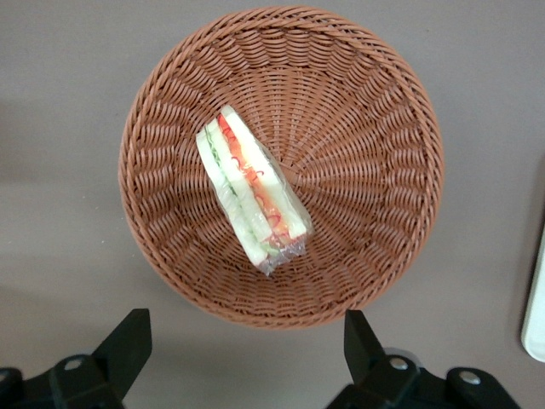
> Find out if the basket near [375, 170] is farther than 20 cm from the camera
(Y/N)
Y
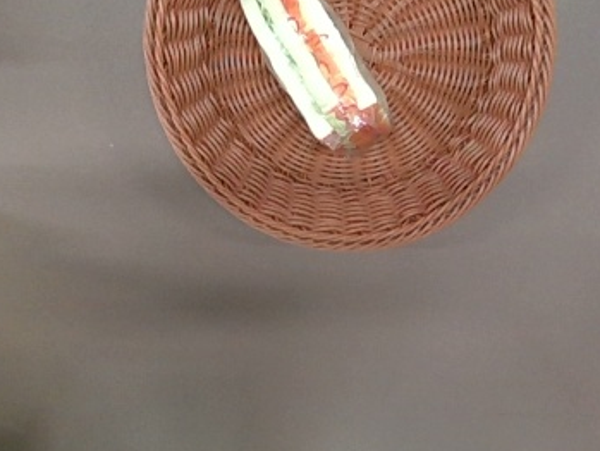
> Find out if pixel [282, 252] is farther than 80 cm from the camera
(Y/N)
N
